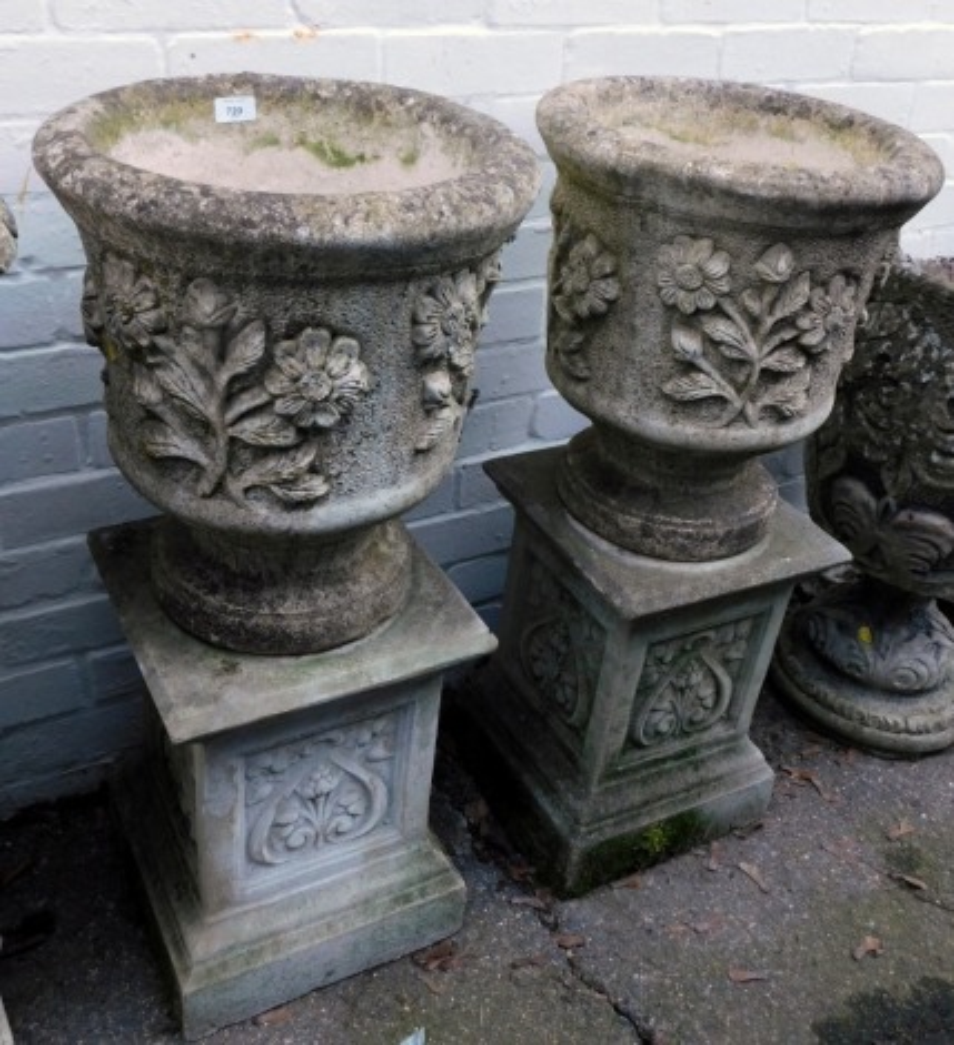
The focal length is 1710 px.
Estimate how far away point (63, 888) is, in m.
2.043
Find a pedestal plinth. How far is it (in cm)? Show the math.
Location: (287, 797)
Edge pixels: (279, 1001), (292, 659)
Size in pixels = sqrt((292 - 279)^2 + (1001 - 659)^2) = 342 px
Real size: about 37.1 cm
Distance = focal length * real size / size in pixels = 1710 * 37.1 / 342 = 185.5 cm
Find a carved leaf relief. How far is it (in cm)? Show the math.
Location: (225, 385)
Edge pixels: (85, 292), (328, 481)
Size in pixels = sqrt((328 - 85)^2 + (481 - 292)^2) = 308 px
Real size: about 27.0 cm
Distance = focal length * real size / size in pixels = 1710 * 27.0 / 308 = 149.9 cm
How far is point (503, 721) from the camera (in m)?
2.228
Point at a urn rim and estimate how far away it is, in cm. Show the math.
Location: (296, 212)
Edge pixels: (34, 158), (532, 198)
Size in pixels = sqrt((532 - 34)^2 + (198 - 158)^2) = 500 px
Real size: about 42.8 cm
Distance = focal length * real size / size in pixels = 1710 * 42.8 / 500 = 146.4 cm
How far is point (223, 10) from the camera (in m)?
1.795
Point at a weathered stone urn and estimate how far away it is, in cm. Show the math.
Location: (283, 330)
Edge pixels: (283, 81), (287, 650)
Size in pixels = sqrt((287 - 283)^2 + (650 - 81)^2) = 569 px
Real size: about 51.5 cm
Distance = focal length * real size / size in pixels = 1710 * 51.5 / 569 = 154.8 cm
